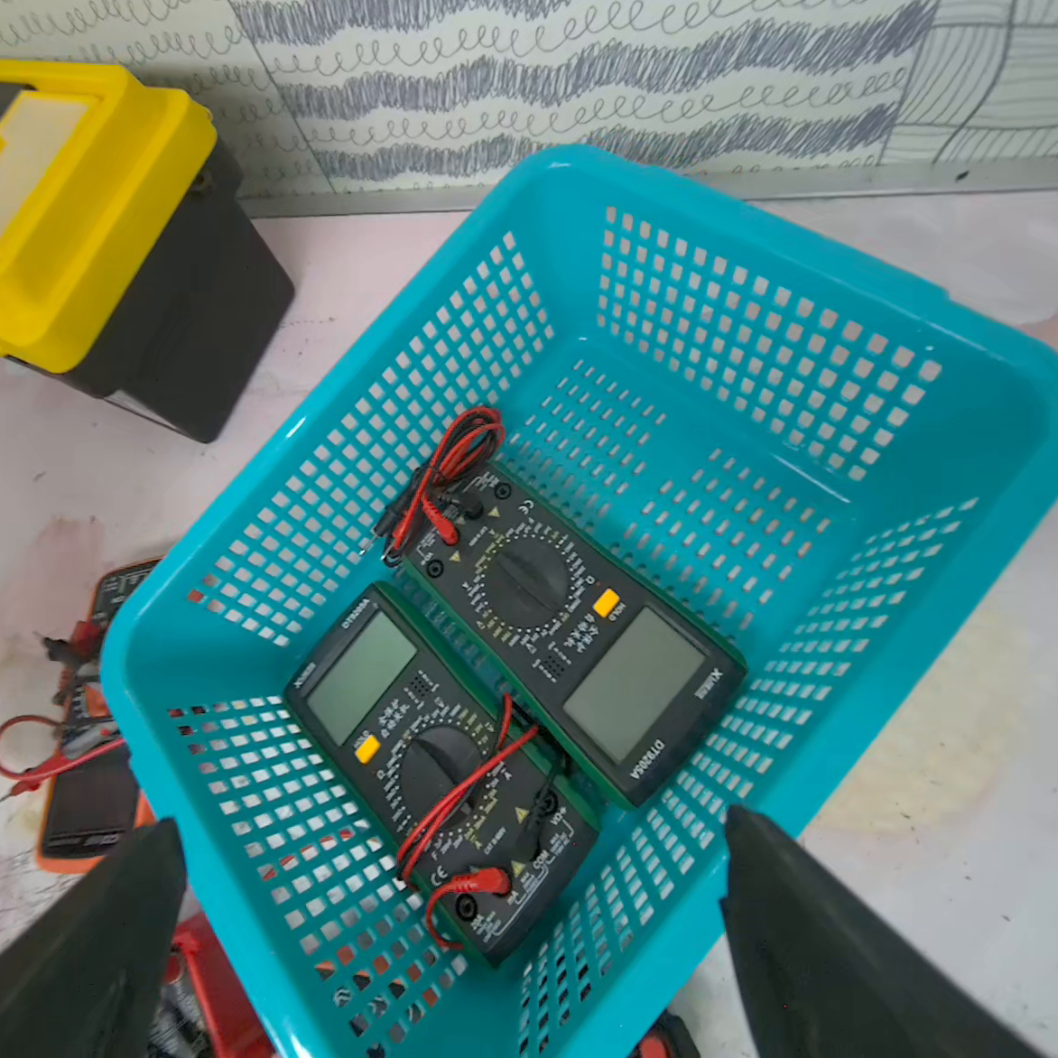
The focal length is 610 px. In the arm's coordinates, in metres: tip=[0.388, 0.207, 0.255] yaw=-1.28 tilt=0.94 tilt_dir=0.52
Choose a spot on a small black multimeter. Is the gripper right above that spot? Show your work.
Small black multimeter: at (627, 680)
Spot straight below the gripper: (579, 827)
Offset right in the picture ≈ 0.028 m
Offset up in the picture ≈ 0.058 m
Picture right, in the arm's axes = (cos(yaw), sin(yaw)) = (cos(-1.28), sin(-1.28)) = (0.287, -0.958)
Picture up, in the arm's axes = (-sin(yaw), cos(yaw)) = (0.958, 0.287)
Move = offset right × picture right + offset up × picture up = 0.028 × (0.287, -0.958) + 0.058 × (0.958, 0.287) = (0.064, -0.010) m
Goal = tip + move = (0.388, 0.207) + (0.064, -0.010) = (0.452, 0.197) m
Distance to move = √(0.064² + (-0.010)²) = 0.065 m
Lined up (within 0.02 m)? 0.065 ≥ 0.02, so no
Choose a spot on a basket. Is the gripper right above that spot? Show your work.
Basket: at (814, 442)
Spot straight below the gripper: (579, 827)
Offset right in the picture ≈ 0.132 m
Offset up in the picture ≈ 0.164 m
Picture right, in the arm's axes = (cos(yaw), sin(yaw)) = (cos(-1.28), sin(-1.28)) = (0.287, -0.958)
Picture up, in the arm's axes = (-sin(yaw), cos(yaw)) = (0.958, 0.287)
Move = offset right × picture right + offset up × picture up = 0.132 × (0.287, -0.958) + 0.164 × (0.958, 0.287) = (0.195, -0.079) m
Goal = tip + move = (0.388, 0.207) + (0.195, -0.079) = (0.583, 0.128) m
Distance to move = √(0.195² + (-0.079)²) = 0.210 m
Lined up (within 0.02 m)? 0.210 ≥ 0.02, so no
